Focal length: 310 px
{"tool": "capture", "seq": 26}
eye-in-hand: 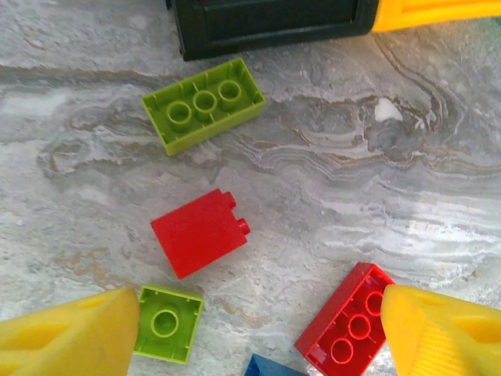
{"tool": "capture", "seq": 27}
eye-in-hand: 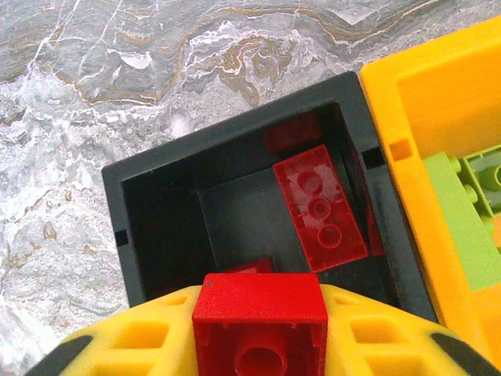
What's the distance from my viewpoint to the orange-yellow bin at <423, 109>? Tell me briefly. It's 12.6 centimetres away.
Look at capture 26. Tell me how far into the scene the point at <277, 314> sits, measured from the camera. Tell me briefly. The camera is 18.3 centimetres from the point at <277, 314>.
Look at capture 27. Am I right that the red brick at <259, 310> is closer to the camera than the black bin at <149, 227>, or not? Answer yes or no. Yes
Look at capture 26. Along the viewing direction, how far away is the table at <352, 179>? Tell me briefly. The depth is 20.6 centimetres.
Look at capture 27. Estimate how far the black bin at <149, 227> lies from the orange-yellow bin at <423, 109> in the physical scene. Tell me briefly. Approximately 13.4 centimetres.
